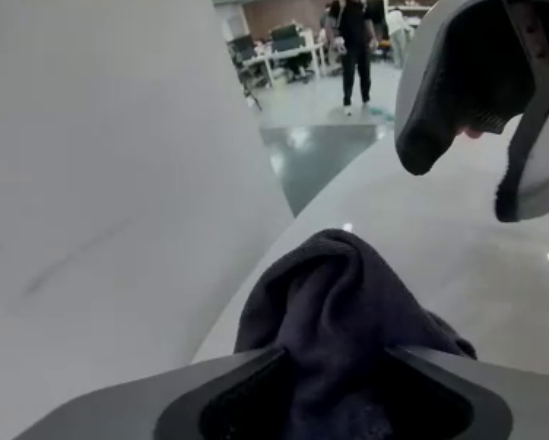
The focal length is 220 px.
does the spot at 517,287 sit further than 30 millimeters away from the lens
Yes.
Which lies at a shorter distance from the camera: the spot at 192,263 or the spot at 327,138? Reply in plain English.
The spot at 192,263 is nearer the lens.
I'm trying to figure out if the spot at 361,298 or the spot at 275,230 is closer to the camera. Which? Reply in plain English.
It's the spot at 361,298.
